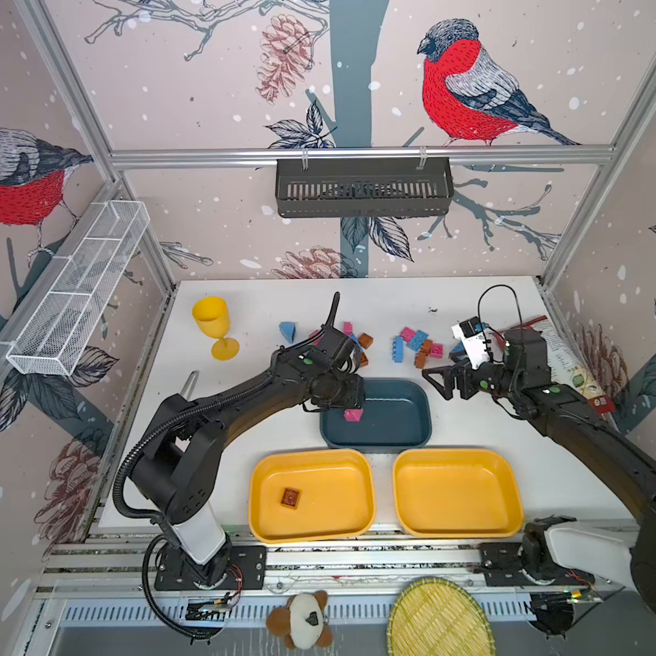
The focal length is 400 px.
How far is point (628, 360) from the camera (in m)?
0.958
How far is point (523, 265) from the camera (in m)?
1.243
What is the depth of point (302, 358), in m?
0.664
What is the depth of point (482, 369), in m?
0.742
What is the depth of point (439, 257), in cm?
124.2
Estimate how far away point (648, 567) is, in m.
0.433
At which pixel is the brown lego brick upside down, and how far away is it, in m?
(290, 497), 0.812 m
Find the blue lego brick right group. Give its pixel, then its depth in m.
(419, 337), 1.106 m
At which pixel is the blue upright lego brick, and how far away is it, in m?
(398, 348), 1.062 m
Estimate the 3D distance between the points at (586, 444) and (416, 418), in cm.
43.0
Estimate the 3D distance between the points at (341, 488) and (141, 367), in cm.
66.0
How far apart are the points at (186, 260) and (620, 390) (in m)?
1.234
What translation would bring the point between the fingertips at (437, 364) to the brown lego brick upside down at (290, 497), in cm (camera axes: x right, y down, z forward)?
-30.9, 26.9, -3.2
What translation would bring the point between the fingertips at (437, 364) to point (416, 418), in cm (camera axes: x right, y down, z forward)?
-2.7, 13.8, 8.9
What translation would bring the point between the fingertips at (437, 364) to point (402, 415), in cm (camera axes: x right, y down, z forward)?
-5.7, 13.4, 9.9
